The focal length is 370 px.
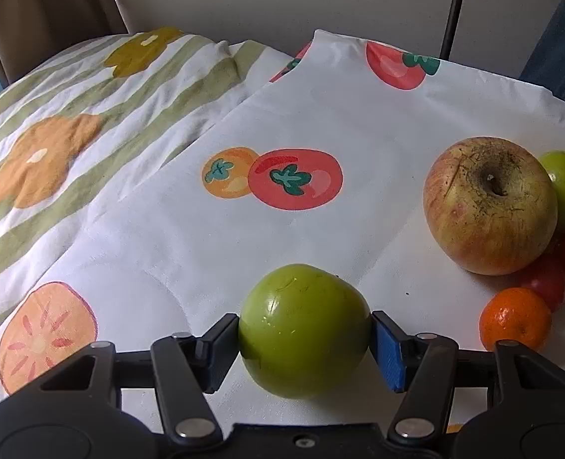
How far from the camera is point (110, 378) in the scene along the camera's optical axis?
7.9 cm

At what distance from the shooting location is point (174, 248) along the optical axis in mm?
217

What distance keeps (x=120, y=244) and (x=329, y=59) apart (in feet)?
0.814

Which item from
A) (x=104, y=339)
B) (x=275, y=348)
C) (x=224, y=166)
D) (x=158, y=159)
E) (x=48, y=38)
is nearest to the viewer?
(x=275, y=348)

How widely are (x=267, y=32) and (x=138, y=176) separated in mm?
603

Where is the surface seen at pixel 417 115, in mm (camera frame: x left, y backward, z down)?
(-108, -277, -93)

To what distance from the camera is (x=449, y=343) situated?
0.094 m

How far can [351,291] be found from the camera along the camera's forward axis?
0.449 ft

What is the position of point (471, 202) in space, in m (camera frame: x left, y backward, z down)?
(-0.085, -0.153, -0.013)

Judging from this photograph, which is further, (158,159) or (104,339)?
(158,159)

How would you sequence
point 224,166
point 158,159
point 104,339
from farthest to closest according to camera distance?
1. point 158,159
2. point 224,166
3. point 104,339

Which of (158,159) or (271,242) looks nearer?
(271,242)

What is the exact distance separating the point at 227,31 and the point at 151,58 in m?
0.305

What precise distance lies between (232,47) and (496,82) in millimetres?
621

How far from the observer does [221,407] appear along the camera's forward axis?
6.22 inches

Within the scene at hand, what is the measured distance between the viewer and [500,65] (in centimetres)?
62.0

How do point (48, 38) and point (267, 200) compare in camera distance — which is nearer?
point (267, 200)

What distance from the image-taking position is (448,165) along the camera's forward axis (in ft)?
0.543

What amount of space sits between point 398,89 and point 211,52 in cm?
52.2

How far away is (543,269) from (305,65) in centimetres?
27.7

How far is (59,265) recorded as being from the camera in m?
0.219

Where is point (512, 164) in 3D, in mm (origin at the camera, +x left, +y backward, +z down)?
(-111, -154, -32)

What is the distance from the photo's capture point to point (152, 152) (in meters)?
0.558
